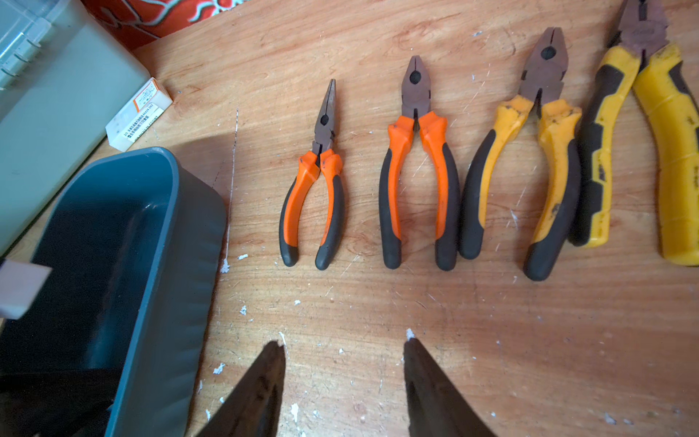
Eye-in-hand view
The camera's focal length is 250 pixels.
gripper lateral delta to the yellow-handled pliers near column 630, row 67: right 177 mm
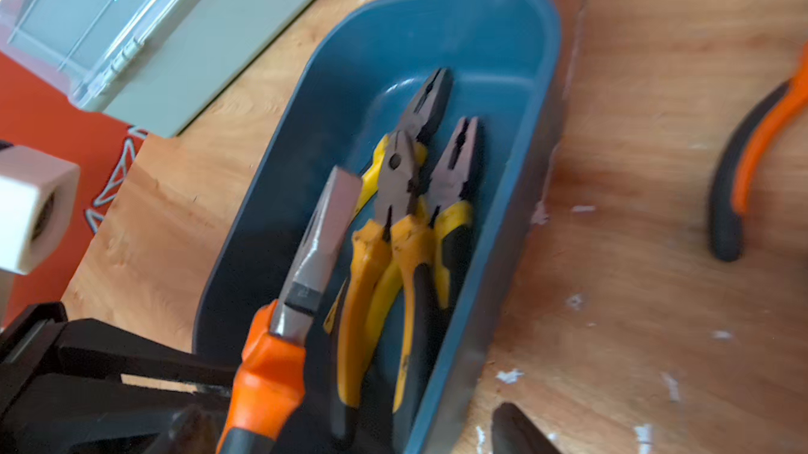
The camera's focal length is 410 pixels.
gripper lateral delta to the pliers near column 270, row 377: left 26 mm
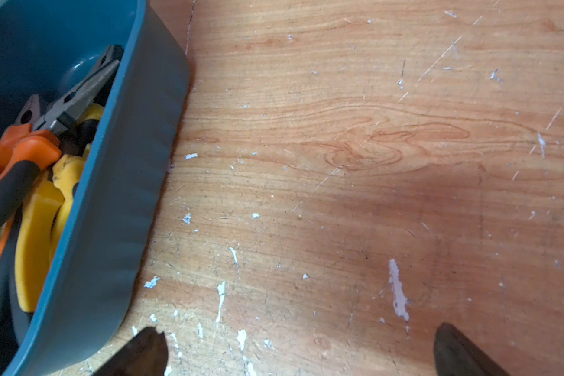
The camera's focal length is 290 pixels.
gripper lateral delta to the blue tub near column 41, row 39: left 224 mm
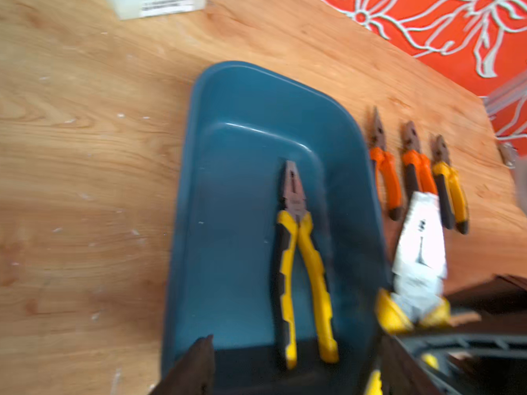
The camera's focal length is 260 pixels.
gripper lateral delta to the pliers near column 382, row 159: right 118 mm
